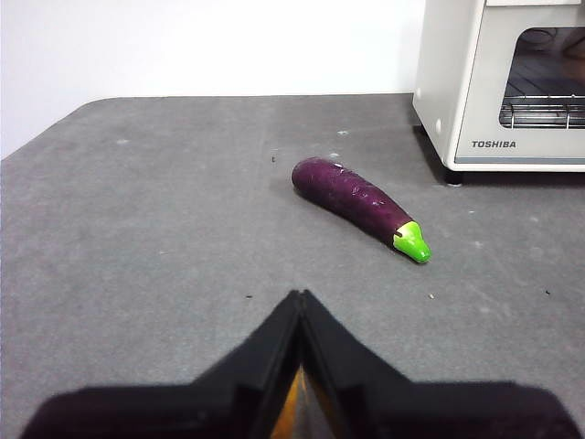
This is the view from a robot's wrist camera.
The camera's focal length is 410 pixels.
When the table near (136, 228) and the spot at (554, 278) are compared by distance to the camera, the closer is the spot at (554, 278).
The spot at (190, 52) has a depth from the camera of 69.6 cm.
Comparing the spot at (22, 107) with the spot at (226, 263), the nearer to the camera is the spot at (226, 263).
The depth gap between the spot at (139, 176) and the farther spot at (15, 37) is 20.1 cm.
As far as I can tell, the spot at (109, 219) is 39.6 cm from the camera.
